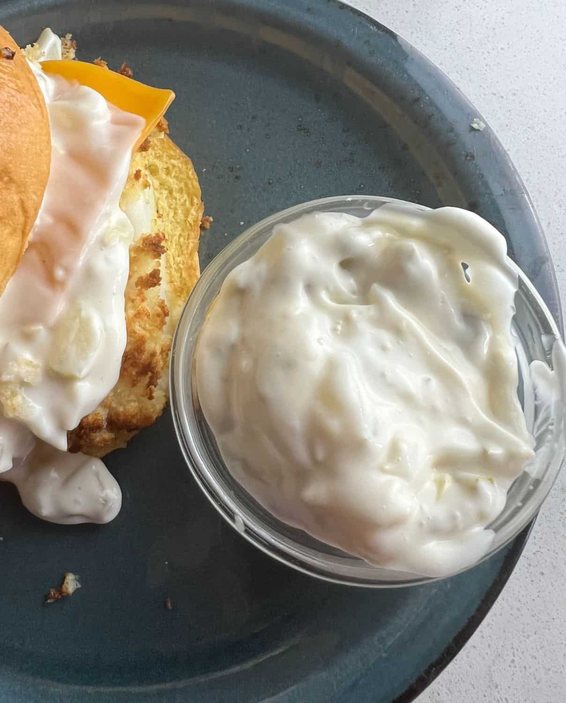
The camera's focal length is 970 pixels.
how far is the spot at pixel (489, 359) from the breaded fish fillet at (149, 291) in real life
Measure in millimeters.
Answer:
Approx. 89 mm.
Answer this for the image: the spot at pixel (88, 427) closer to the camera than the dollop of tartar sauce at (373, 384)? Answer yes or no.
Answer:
No.
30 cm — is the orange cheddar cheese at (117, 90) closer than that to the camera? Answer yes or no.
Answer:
Yes.
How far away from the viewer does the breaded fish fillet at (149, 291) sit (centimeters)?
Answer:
Approx. 25.2 cm.
